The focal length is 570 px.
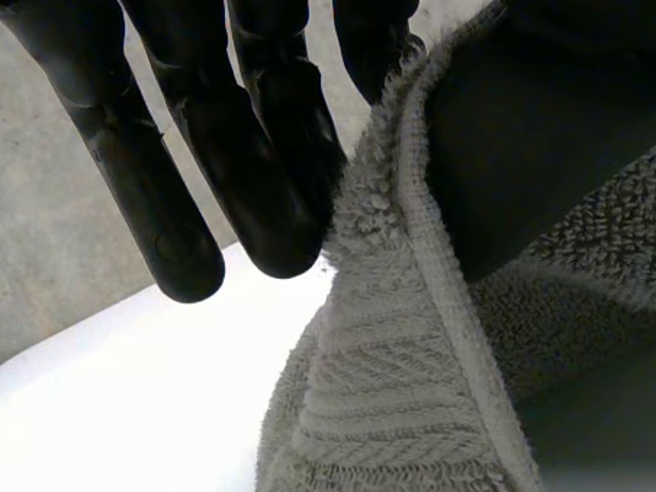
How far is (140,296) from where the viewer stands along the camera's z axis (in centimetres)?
66.1

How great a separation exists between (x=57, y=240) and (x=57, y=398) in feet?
0.851

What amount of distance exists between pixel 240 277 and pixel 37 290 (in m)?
0.271

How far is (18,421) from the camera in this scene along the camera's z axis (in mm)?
441

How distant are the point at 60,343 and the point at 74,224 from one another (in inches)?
5.39

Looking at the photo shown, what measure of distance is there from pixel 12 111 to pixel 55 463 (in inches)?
16.50

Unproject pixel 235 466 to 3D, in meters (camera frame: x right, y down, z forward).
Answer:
(-0.044, 0.105, 0.266)

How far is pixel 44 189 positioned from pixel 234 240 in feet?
0.705

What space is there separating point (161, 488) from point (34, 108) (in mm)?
498

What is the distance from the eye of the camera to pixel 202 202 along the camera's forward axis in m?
0.694

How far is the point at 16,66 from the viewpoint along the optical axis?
618 mm

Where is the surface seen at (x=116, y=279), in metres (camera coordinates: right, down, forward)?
(-0.249, 0.040, 0.682)

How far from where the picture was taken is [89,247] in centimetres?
66.8

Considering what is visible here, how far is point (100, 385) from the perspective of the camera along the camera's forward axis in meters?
0.438

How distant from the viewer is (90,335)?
0.581m

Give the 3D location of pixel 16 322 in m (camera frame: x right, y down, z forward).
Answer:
(-0.358, 0.089, 0.662)

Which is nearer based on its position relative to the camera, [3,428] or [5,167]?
[3,428]

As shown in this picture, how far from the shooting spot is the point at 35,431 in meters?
0.410

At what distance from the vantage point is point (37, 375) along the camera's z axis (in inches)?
20.83
